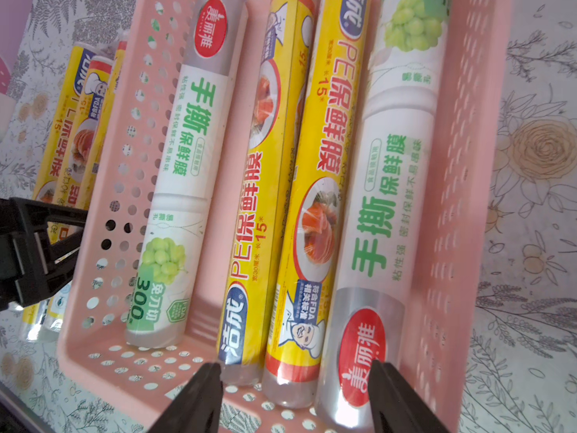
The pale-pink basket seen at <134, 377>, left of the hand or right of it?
Left
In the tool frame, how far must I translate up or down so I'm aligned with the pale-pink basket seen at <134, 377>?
Down by 8.4 cm
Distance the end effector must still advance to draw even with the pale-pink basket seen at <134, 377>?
6.2 cm
